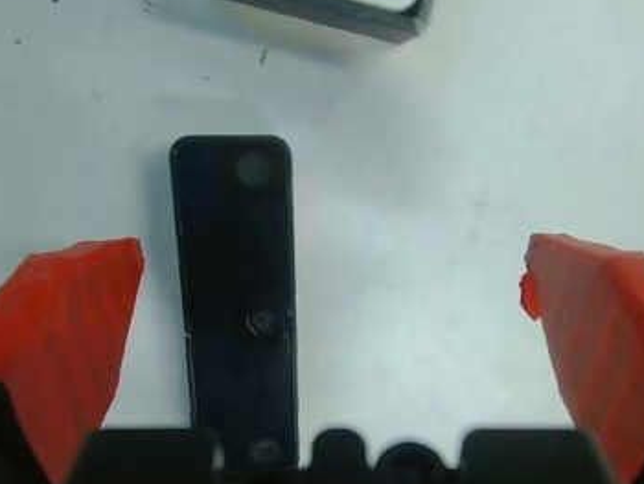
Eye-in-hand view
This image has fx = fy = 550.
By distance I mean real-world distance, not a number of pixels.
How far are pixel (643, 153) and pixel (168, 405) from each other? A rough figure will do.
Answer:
My estimate is 15 centimetres.
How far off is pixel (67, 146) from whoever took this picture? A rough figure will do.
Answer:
It's 14 centimetres away.
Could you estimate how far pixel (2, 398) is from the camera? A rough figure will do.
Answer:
The depth is 7 centimetres.
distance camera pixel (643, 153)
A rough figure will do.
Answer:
Roughly 16 centimetres.
